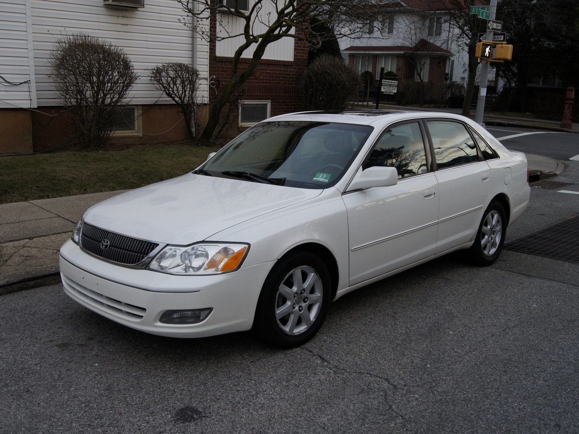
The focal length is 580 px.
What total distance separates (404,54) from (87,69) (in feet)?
123

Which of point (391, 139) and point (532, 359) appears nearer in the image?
point (532, 359)

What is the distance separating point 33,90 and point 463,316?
8.58 meters

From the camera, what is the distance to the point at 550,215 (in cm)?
900

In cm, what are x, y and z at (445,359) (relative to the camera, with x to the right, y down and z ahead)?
(109, 100, 409)

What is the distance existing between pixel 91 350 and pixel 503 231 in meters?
4.48

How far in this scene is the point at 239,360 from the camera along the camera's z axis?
3987 mm

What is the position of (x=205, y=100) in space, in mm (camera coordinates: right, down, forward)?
(-1975, -2750, 13733)

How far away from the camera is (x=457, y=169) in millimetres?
5613

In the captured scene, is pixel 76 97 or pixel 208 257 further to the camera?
pixel 76 97

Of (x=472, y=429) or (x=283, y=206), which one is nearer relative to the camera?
(x=472, y=429)

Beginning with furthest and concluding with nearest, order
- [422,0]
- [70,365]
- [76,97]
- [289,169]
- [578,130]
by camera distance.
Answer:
[422,0], [578,130], [76,97], [289,169], [70,365]

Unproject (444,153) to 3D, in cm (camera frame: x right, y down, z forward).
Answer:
(148, -60, 556)

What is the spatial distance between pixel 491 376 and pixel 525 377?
0.22 meters

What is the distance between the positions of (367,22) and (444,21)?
59.6 feet

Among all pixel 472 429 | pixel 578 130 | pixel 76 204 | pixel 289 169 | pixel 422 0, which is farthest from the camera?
pixel 422 0

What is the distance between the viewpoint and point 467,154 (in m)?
5.86

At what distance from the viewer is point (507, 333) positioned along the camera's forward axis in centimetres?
458

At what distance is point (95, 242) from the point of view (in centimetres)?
412

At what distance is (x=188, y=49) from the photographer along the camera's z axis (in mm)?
13247

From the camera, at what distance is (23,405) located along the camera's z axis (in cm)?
334

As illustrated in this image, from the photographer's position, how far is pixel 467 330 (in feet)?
15.1

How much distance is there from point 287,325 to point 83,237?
1632 millimetres
